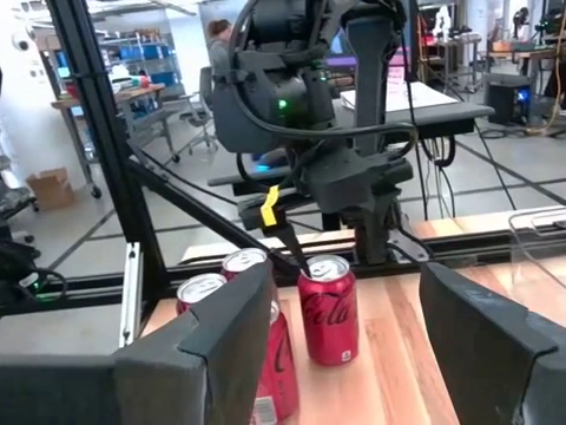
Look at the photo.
[request] So how long's the cylindrical red can at (328, 309), in mm? Return JSON.
[reply] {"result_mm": 130}
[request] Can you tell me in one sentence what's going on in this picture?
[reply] A dark robot arm is reaching down toward red soda cans on a wooden surface, with a busy workshop or lab behind it.
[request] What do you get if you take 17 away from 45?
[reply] Taking 17 away from 45 leaves 28.
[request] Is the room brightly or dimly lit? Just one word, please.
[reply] Brightly
[request] 100 millimeters wide hole, the cylindrical red can at (328, 309) pass or not
Return JSON.
[reply] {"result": true}
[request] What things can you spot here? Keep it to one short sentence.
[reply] I can see red cans, a robot arm, gripper jaws, a wooden tabletop, cables, desks, shelves and a cardboard box.
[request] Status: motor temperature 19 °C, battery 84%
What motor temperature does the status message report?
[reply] The motor temperature is 19 °C.
